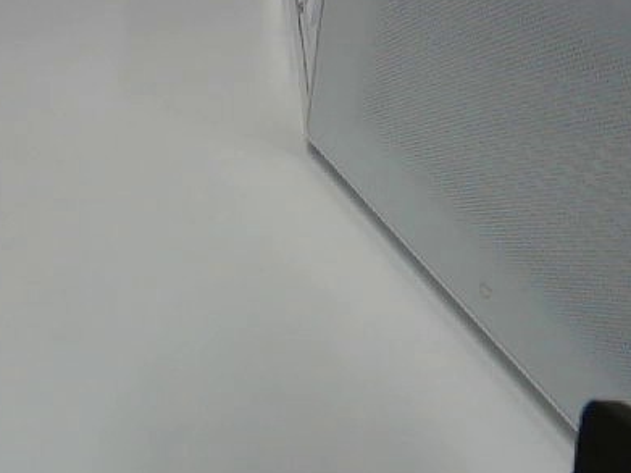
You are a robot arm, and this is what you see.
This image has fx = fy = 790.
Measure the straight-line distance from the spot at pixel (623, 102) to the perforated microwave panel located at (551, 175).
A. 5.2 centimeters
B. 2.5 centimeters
A
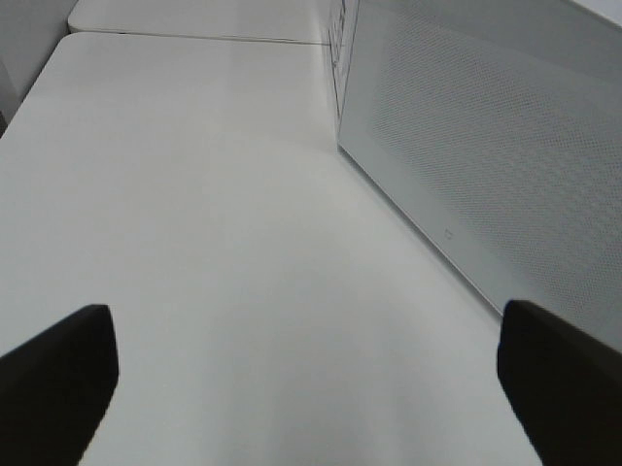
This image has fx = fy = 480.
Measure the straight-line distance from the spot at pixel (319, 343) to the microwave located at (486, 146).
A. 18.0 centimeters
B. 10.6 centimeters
A
